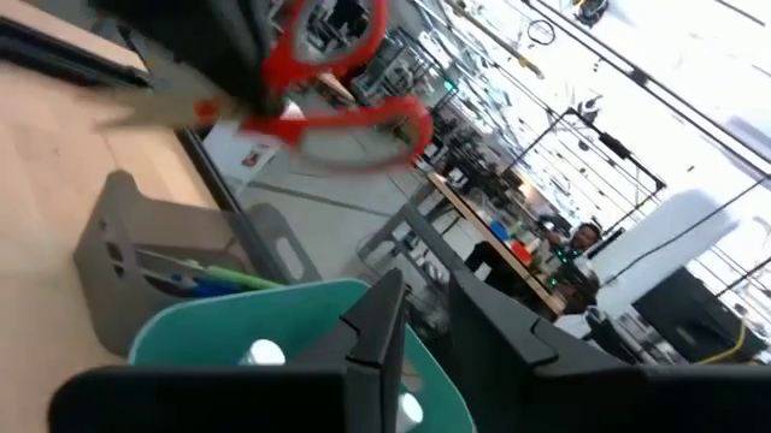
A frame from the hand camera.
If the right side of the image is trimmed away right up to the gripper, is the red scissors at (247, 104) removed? no
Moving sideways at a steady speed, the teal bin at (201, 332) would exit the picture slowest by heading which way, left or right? right
